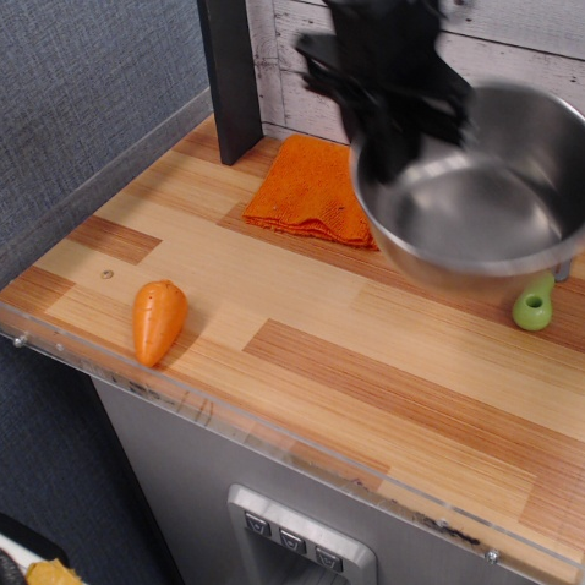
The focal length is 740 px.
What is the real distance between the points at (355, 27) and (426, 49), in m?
0.043
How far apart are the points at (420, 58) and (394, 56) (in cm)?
1.9
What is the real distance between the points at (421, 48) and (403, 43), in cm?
1.7
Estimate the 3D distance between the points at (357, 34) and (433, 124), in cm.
5.3
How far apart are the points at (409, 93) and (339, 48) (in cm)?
3.8
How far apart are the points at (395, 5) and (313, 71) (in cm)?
7.6
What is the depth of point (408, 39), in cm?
33.4
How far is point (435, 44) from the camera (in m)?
0.350
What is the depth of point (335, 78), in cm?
37.6
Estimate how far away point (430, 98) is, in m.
0.330
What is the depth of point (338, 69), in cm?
35.1
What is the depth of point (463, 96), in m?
0.326
